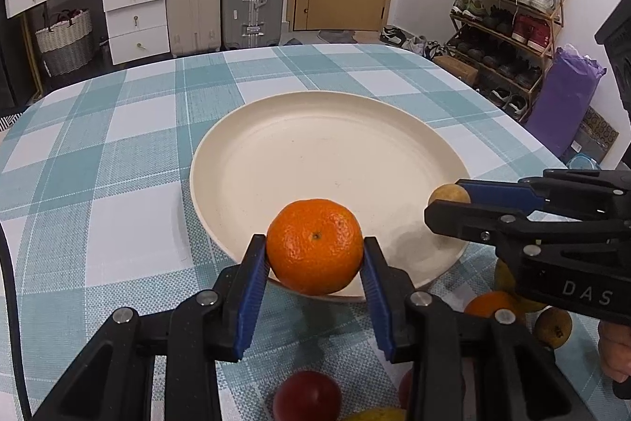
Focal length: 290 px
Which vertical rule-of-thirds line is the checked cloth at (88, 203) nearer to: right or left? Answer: Left
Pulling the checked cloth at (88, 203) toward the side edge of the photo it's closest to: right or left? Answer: Left
